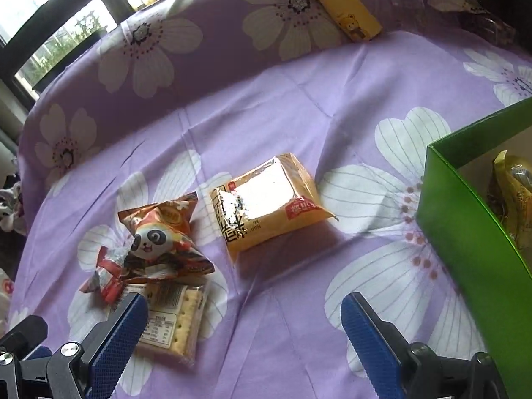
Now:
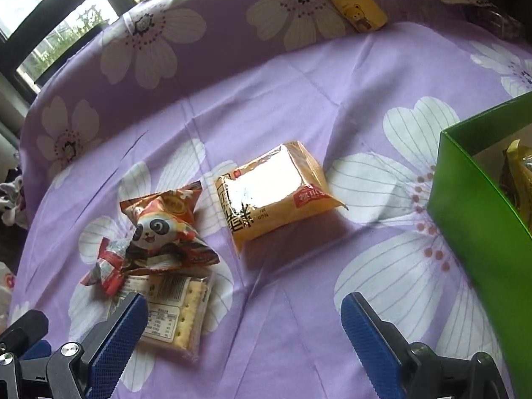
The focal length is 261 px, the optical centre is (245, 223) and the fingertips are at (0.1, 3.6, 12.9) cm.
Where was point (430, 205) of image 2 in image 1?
[419, 215]
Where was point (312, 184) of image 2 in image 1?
[303, 197]
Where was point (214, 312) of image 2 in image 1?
[209, 320]
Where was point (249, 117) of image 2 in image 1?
[244, 128]
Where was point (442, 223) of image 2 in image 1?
[430, 233]
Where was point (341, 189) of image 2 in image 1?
[332, 200]
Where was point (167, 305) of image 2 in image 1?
[164, 313]
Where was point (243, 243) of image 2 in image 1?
[237, 253]
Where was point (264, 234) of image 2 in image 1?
[257, 245]
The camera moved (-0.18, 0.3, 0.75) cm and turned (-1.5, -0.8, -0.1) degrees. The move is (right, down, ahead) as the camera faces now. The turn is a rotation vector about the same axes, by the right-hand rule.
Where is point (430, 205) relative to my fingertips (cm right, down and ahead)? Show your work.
In image 1: (419, 215)
Lens distortion: too large to triangulate
Depth ~ 14.5 cm
Right of the camera ~ 12.6 cm
Down from the camera ~ -1.2 cm
From the fingertips = (right, down, depth) - fingertips = (12.6, -1.2, 14.5) - (0.1, 3.6, 12.9) = (12.5, -4.8, 1.6) cm
Between the fingers? no
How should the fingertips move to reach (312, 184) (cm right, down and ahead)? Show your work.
In image 1: (303, 197)
Lens distortion: small
With the camera's turn undone = (303, 197) rotated by (1.5, 0.8, 0.1) degrees = (307, 190)
Parallax in y = 190 - 184 = 6 px, too small to triangulate
Depth ~ 17.3 cm
Right of the camera = (x - centre x) * depth / focal length = (312 - 245) * 17.3 / 261 = 4.4 cm
Down from the camera = (y - centre y) * depth / focal length = (184 - 223) * 17.3 / 261 = -2.6 cm
From the fingertips = (right, down, depth) - fingertips = (4.4, -2.6, 17.3) - (0.1, 3.6, 12.9) = (4.3, -6.2, 4.4) cm
Between the fingers? no
